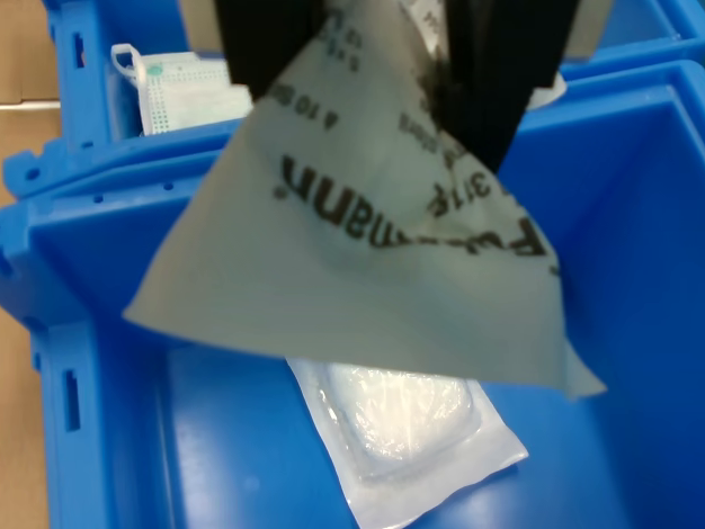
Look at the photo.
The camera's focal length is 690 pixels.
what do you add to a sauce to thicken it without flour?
A cornstarch slurry.

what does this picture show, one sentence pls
A gripper holds a printed white packet above a blue bin that has another sealed packet inside.

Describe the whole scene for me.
A dark gripper is holding a crumpled white packet with upside-down black print over an open blue plastic bin. Another sealed packet with a clear side and something white inside lies at the bottom of that bin. Behind it are more blue bin sections, one with a pale face mask in it, and a brown surface shows at the left.

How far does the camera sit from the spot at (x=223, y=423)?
roughly 29.4 centimeters

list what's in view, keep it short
Dark gripper fingers, a printed white packet, a sealed packet with white contents, blue bins, a pale face mask and a brown surface.

